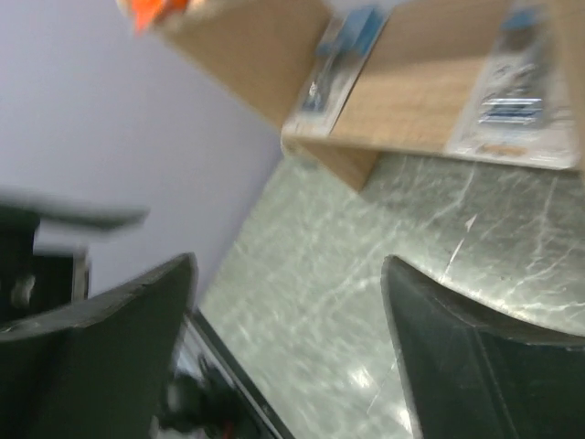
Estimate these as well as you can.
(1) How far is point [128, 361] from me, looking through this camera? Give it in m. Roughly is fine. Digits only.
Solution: 0.09
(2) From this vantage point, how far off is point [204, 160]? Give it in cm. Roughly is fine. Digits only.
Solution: 82
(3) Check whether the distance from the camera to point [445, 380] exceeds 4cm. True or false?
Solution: True
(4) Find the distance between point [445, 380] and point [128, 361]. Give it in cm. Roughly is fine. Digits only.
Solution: 8
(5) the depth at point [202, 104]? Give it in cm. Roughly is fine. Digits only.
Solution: 78
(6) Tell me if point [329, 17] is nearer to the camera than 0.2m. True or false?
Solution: False
